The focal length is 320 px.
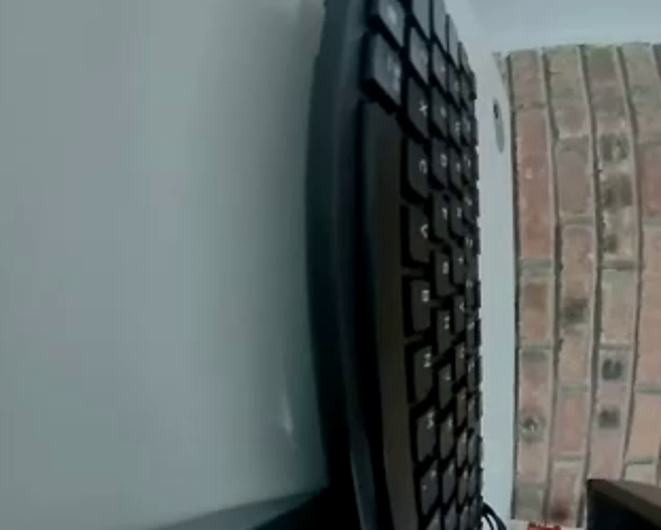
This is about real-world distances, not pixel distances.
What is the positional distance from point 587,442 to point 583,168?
452mm

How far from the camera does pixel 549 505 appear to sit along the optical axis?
0.359 metres

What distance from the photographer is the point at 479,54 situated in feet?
1.111

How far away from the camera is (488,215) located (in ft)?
1.076

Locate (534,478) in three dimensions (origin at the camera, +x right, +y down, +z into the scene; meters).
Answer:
(0.326, 0.363, 0.384)

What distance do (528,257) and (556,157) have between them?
0.170 m

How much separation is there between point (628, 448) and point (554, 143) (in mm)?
525

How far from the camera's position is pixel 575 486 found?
33.7 cm

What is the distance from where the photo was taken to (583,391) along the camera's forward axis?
0.354 meters

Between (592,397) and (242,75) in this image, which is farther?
(592,397)

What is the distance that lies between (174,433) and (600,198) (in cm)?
54.5

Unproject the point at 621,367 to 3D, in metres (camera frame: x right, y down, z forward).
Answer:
(0.422, 0.139, 0.321)

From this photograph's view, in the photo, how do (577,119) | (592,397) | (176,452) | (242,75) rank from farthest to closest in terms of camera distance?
1. (577,119)
2. (592,397)
3. (242,75)
4. (176,452)

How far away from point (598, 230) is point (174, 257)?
51.3 cm

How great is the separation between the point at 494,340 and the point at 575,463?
30.5 cm

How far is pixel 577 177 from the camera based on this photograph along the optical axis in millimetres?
397

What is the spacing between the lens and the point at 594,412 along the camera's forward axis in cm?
33.8

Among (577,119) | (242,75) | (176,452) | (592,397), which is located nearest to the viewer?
(176,452)

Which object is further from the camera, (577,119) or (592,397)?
(577,119)

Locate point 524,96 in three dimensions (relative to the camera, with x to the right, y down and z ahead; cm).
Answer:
(29.5, -30.6, 46.3)

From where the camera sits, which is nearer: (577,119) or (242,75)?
(242,75)

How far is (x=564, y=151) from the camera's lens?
0.413 meters

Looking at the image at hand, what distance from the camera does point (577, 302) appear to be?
14.89 inches
